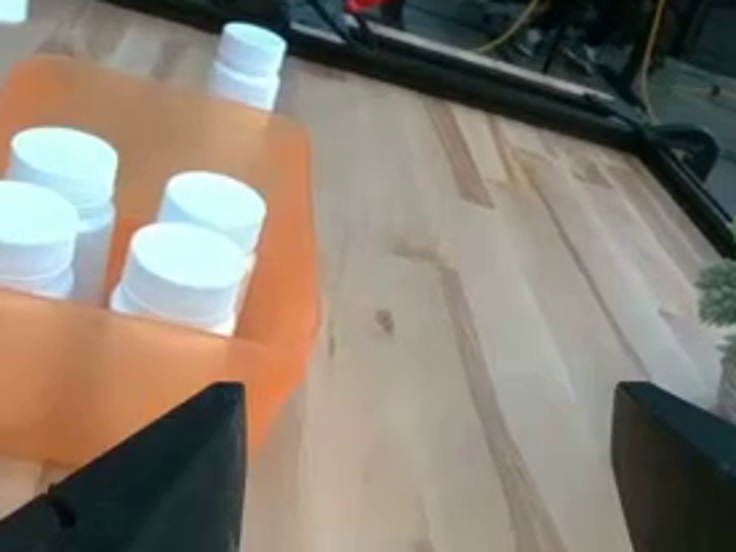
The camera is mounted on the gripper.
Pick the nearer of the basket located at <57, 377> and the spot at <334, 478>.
the basket located at <57, 377>
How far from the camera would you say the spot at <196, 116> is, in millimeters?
It's 400 mm away.
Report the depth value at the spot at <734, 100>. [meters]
3.840 m or so.
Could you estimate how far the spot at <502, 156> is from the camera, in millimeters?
673 mm from the camera.
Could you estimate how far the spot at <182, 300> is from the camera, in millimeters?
The spot at <182, 300> sits about 263 mm away.
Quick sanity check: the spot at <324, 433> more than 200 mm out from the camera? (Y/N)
Y
